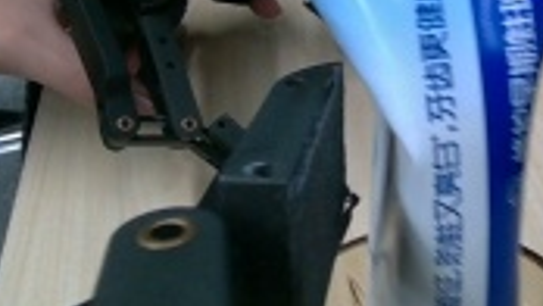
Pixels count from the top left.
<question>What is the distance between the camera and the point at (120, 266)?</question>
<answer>0.068m</answer>
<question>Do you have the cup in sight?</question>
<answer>Nope</answer>
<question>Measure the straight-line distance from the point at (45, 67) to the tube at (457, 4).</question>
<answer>0.228m</answer>
